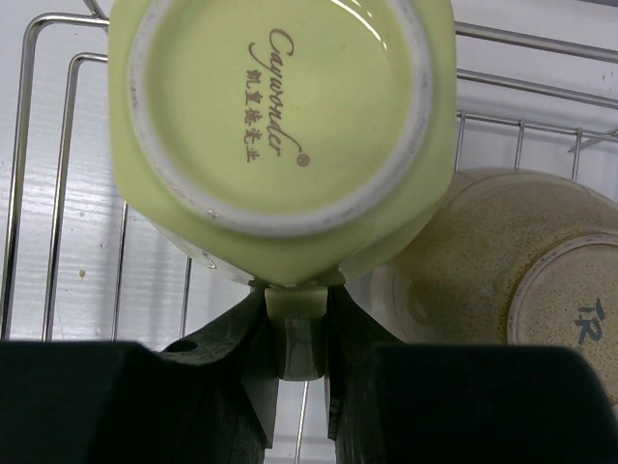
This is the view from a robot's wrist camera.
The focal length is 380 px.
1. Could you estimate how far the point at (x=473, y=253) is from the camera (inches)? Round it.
5 inches.
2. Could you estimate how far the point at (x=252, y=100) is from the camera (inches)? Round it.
3 inches.
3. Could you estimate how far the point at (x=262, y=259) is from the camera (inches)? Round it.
3 inches.
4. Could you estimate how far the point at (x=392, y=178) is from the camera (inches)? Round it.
3 inches.
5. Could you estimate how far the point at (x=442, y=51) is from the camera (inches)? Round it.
3 inches.
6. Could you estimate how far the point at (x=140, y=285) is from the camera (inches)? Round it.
8 inches.
